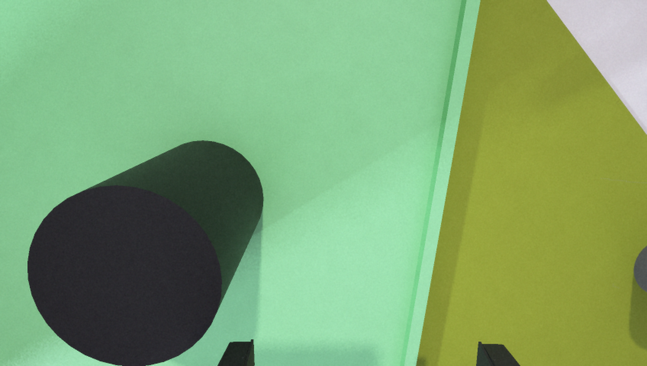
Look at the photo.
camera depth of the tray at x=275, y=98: 20.1 cm
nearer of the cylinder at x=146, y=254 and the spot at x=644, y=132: the cylinder at x=146, y=254
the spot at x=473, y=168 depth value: 21.0 cm
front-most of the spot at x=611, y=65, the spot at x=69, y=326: the spot at x=69, y=326
